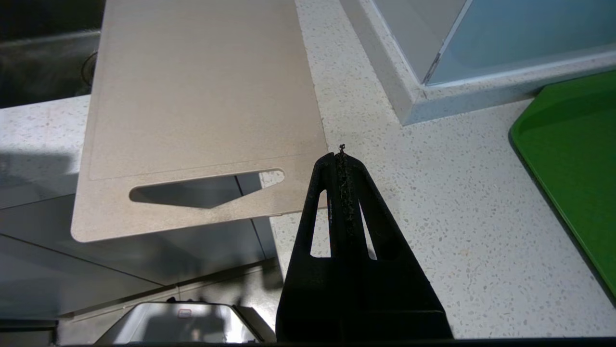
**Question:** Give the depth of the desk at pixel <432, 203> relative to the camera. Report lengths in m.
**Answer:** 0.312 m

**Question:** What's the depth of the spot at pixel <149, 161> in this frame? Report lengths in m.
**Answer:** 0.307 m

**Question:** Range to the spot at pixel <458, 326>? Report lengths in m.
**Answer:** 0.264 m

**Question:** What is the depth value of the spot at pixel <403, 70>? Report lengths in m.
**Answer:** 0.335 m

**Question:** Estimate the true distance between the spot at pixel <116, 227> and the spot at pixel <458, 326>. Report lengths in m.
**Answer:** 0.314 m

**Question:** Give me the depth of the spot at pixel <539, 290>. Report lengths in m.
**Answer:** 0.282 m

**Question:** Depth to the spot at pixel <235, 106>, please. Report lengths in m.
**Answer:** 0.341 m

